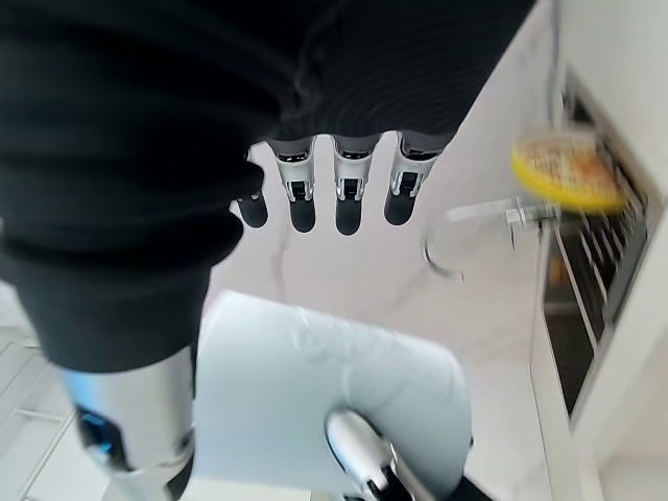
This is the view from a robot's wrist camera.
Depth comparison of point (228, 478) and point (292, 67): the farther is point (228, 478).
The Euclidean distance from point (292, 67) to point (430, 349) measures 0.161 m.
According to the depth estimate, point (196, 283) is 0.064 m from the camera.
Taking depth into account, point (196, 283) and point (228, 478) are 0.139 m apart.
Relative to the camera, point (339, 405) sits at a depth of 0.165 m.
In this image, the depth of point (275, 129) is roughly 0.073 m.
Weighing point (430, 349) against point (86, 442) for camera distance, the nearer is point (86, 442).
